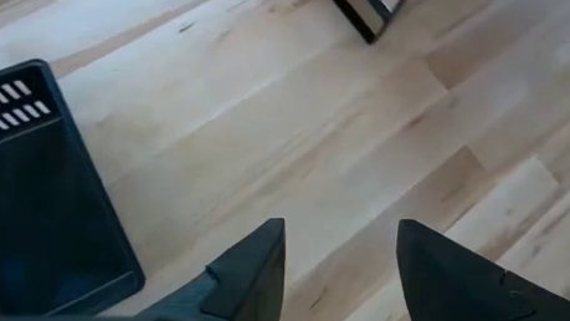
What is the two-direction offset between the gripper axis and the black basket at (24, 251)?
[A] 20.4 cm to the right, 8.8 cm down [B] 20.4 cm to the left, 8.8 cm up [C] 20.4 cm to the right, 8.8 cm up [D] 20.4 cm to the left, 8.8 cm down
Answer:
D
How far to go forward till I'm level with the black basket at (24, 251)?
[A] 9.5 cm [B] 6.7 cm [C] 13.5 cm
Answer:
C
